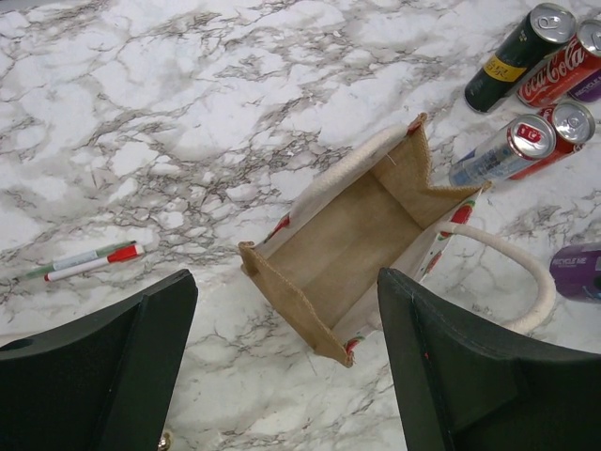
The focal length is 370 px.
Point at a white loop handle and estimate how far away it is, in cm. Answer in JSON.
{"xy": [541, 309], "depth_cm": 22.5}
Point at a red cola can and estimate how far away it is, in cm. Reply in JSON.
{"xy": [577, 60], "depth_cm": 45.8}
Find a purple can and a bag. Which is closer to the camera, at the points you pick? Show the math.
Purple can: pixel (575, 268), depth: about 38.7 cm
Bag: pixel (366, 215), depth: about 48.1 cm
Compare the depths: 38.7 < 48.1
Closer to the camera: purple can
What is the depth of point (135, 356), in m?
0.10
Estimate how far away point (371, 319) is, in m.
0.32
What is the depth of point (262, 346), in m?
0.44
